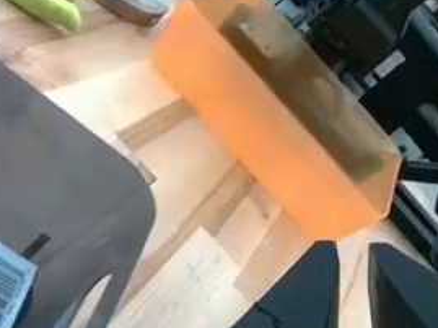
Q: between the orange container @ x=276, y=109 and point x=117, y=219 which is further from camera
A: the orange container @ x=276, y=109
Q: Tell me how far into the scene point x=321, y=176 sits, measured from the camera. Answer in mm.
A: 444 millimetres
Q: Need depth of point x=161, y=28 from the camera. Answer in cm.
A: 51.8 centimetres
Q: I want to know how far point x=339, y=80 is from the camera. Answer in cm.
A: 58.9 centimetres
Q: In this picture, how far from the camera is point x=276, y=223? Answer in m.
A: 0.443 metres
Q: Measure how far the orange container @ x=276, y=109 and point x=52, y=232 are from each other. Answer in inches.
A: 9.1 inches
